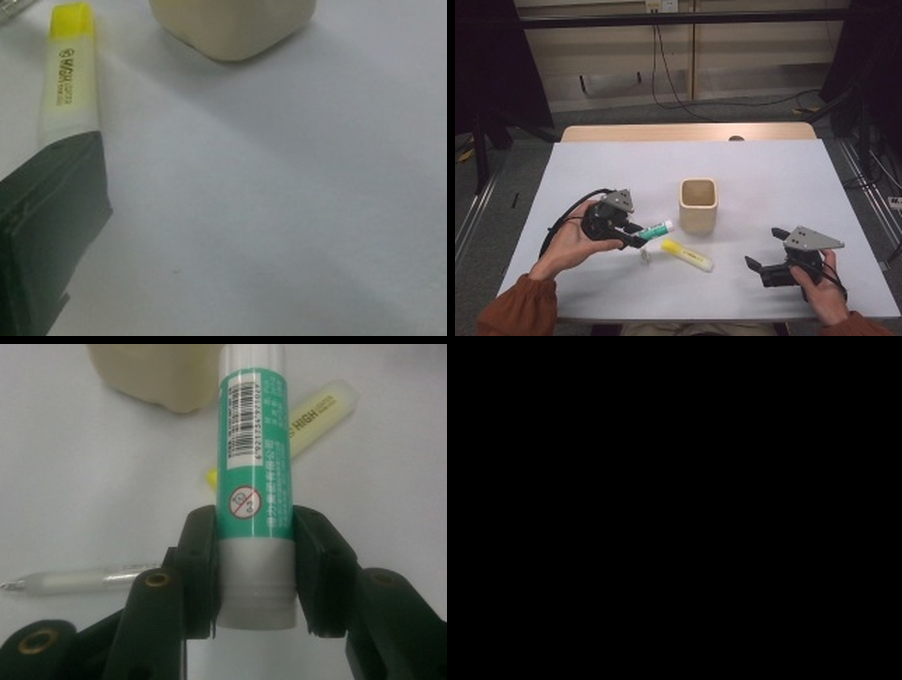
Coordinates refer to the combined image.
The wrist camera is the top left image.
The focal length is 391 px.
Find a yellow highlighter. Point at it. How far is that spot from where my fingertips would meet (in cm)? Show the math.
Where the fingertips would meet: pixel (279, 149), depth ≈ 11.2 cm
Yellow highlighter: pixel (69, 81), depth ≈ 18.4 cm
Forward = object depth - fingertip depth = 18.4 - 11.2 = 7.2 cm
Right of the fingertips ≈ -9.4 cm
Down from the fingertips ≈ -2.7 cm
Straight-line distance = sqrt(forward^2 + right^2 + down^2) = sqrt(7.2^2 + (-9.4)^2 + (-2.7)^2) = 12.1 cm
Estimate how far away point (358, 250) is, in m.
0.14
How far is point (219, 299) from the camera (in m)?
0.13
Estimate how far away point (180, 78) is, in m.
0.21
